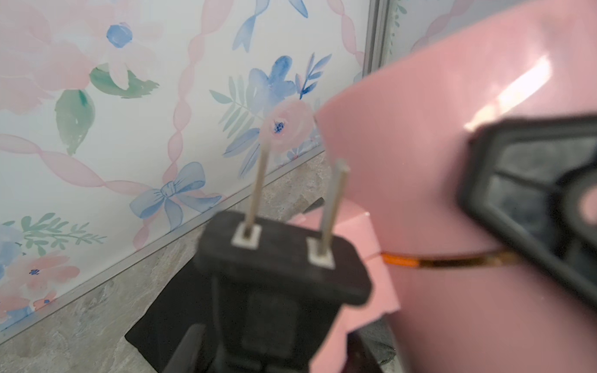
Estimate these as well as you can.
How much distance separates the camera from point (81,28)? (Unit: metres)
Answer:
That's 0.320 metres.
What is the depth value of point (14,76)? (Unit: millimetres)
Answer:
304 millimetres, roughly.
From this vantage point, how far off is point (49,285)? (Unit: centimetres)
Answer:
It's 46.3 centimetres away.
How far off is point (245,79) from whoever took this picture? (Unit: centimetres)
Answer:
Roughly 49.5 centimetres.
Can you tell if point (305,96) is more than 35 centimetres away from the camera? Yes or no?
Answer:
Yes.
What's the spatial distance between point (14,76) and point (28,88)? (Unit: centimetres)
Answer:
1.7 centimetres
